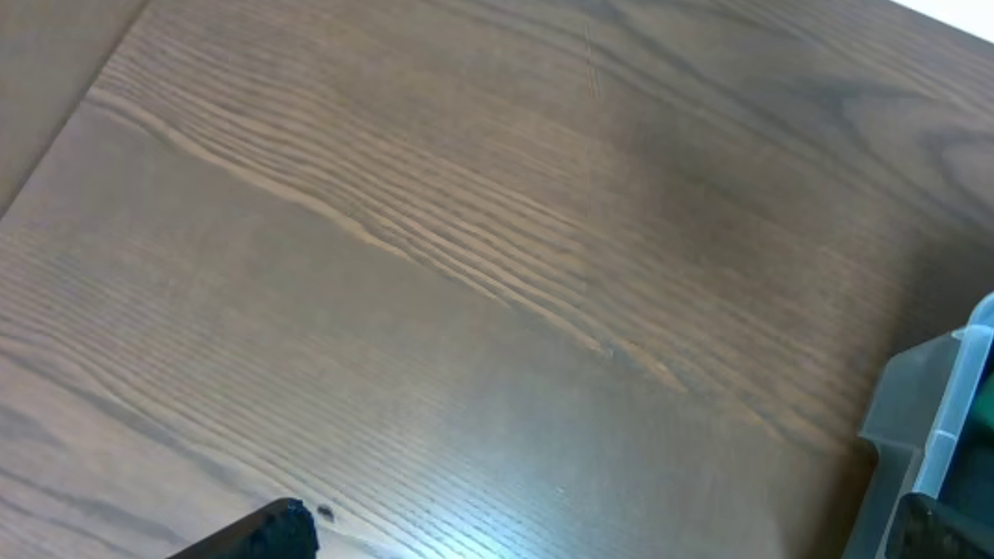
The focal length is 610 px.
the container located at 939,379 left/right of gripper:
right
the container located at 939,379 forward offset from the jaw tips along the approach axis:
19.9 centimeters
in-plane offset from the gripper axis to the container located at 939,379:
18.5 centimeters to the right, 9.7 centimeters down
